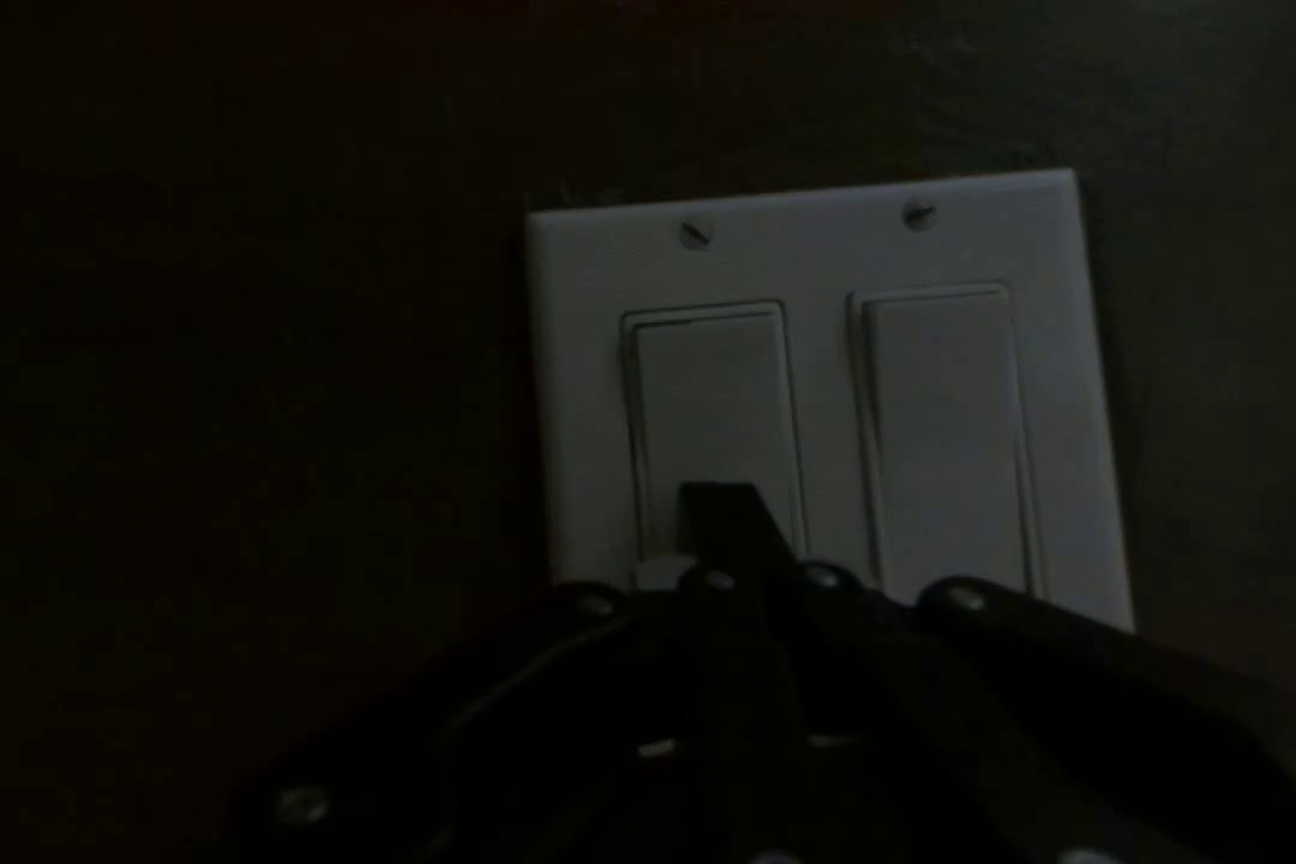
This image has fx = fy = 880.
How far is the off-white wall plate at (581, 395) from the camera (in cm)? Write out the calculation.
Real size: about 11.2 cm
Opposite edges: (543, 445), (1105, 397)
Apparent size = sqrt((1105 - 543)^2 + (445 - 397)^2) = 564 px
Distance from the camera = focal length * real size / apparent size = 880 * 11.2 / 564 = 17.5 cm
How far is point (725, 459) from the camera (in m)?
0.170
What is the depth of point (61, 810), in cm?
16.7
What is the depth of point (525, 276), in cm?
17.5
